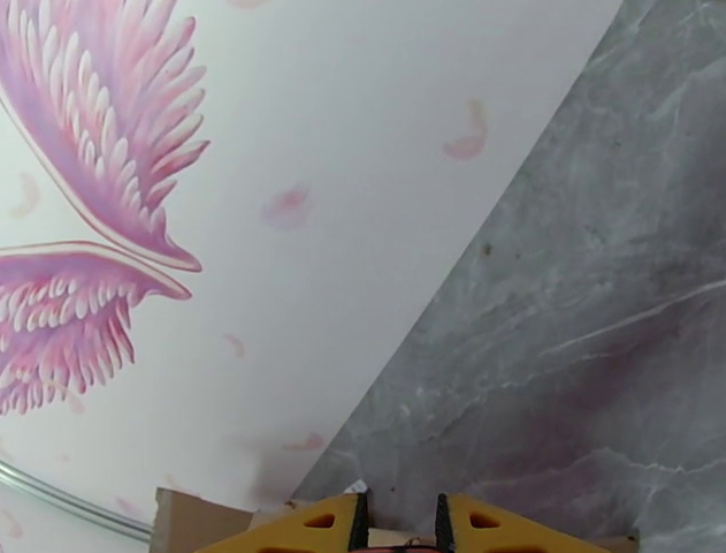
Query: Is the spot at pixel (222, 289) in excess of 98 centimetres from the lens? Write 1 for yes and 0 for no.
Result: 0
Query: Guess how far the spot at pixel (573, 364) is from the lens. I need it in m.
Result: 0.334 metres or so.
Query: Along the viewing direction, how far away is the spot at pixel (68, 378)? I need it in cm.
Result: Roughly 60.8 centimetres from the viewpoint.
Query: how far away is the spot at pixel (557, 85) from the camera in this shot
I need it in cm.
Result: Around 46.1 centimetres.
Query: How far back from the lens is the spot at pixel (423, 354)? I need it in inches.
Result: The spot at pixel (423, 354) sits about 21.5 inches away.
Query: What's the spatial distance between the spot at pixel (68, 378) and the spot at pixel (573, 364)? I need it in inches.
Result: It comes to 26.3 inches.
